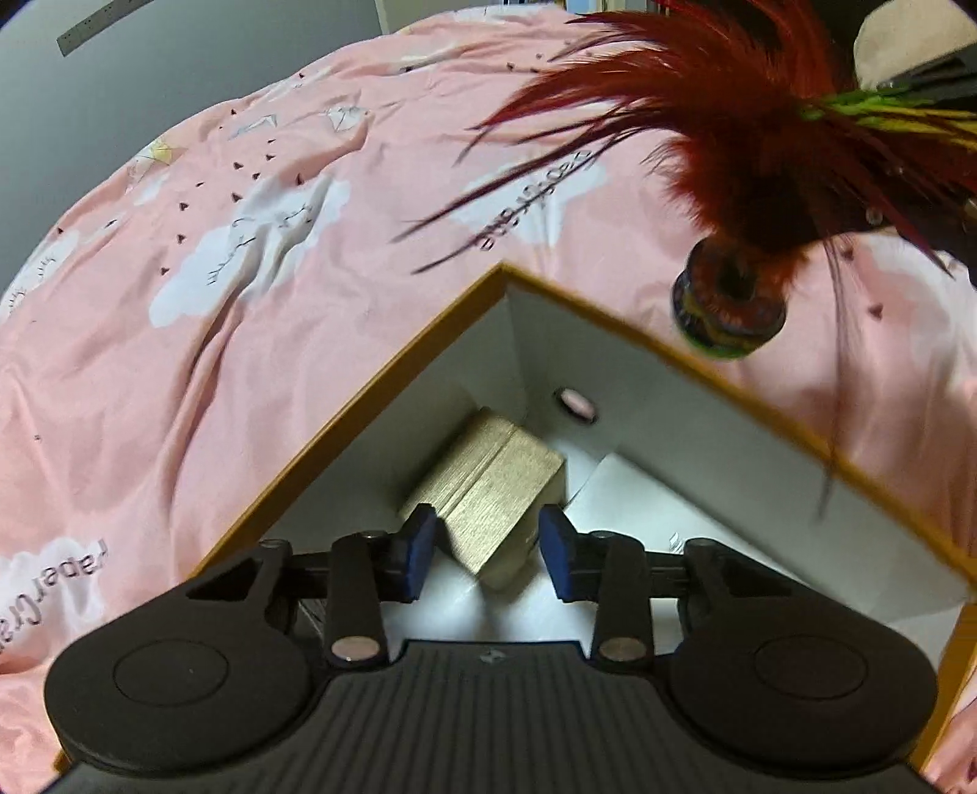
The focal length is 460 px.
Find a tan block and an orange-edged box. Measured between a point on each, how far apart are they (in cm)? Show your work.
Tan block: at (488, 488), depth: about 17.3 cm
Orange-edged box: at (379, 379), depth: about 13.4 cm
Offset in the image plane: about 5.1 cm
Depth offset = 17.3 - 13.4 = 3.9 cm
Total distance = sqrt(offset in the image plane^2 + depth offset^2) = sqrt(5.1^2 + 3.9^2) = 6.4 cm
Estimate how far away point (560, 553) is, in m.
0.109
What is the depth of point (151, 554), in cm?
21.0
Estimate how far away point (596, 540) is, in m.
0.105
